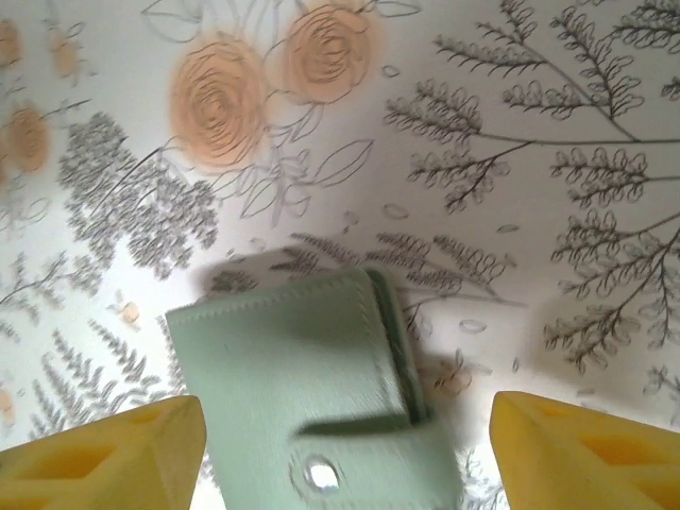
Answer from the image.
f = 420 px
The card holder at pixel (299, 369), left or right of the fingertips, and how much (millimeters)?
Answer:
Left: 13 mm.
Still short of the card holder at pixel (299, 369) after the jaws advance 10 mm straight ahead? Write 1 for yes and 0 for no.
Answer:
1
